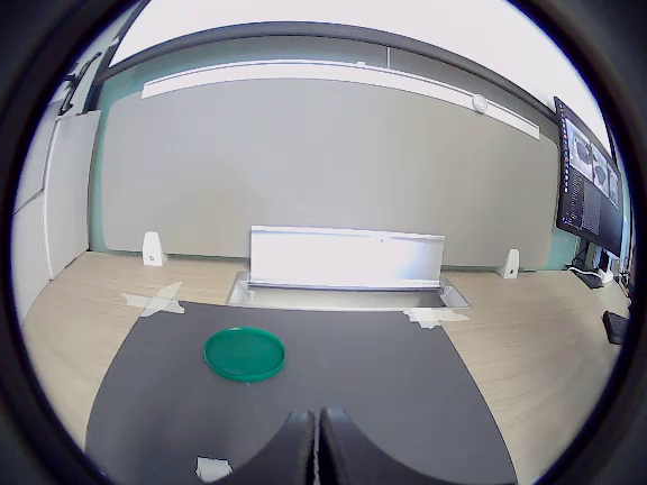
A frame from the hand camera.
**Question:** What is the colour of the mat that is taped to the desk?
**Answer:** Dark grey

**Question:** quick q: the spot at (516, 236) under 110 centimetres from the cam? Answer yes or no.
**Answer:** Yes

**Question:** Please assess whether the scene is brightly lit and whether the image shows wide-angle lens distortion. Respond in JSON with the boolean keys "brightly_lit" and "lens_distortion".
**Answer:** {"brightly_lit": true, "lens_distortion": true}

**Question:** Tell me the depth offset from the green lid near (245, 353) to the spot at (546, 330). Use centimetres. A rough figure will do.
**Answer:** 5

**Question:** Calculate the distance from the green lid near (245, 353) to the spot at (475, 327). Use centimetres. A rough figure will do.
**Answer:** 30

**Question:** Length of the straight line joining the spot at (193, 472) and the spot near (212, 468), in centimetres? A rough figure will do.
**Answer:** 2

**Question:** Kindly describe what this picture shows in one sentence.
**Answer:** A wide-angle view shows a wooden desk with a dark mat taped to it, a round green dish-like object resting on the mat, a pale partition behind, a monitor on the right, and dark gripper tips at the bottom edge.

